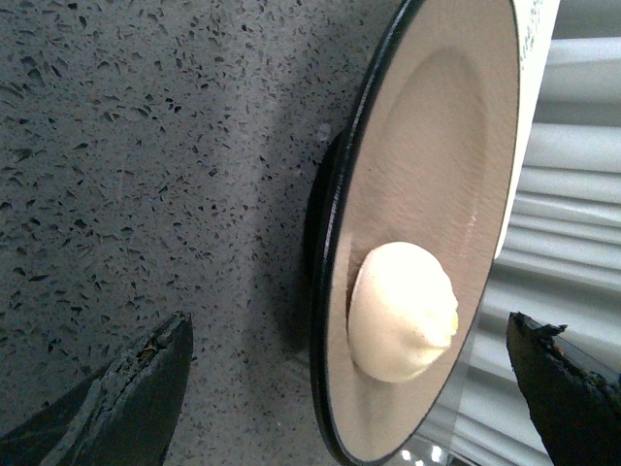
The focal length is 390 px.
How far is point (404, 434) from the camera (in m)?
0.193
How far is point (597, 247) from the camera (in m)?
0.514
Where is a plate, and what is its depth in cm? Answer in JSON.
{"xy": [427, 147], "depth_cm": 20.5}
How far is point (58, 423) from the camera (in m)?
0.061
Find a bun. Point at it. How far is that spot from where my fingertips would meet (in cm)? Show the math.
Where the fingertips would meet: at (341, 324), depth ~ 10.0 cm
Bun: at (404, 311), depth ~ 14.0 cm
Ahead = object depth - fingertip depth = 14.0 - 10.0 = 4.0 cm
Right of the fingertips ~ 2.6 cm
Down from the fingertips ~ 0.4 cm
Straight-line distance = sqrt(ahead**2 + right**2 + down**2) = sqrt(4.0**2 + 2.6**2 + 0.4**2) = 4.8 cm
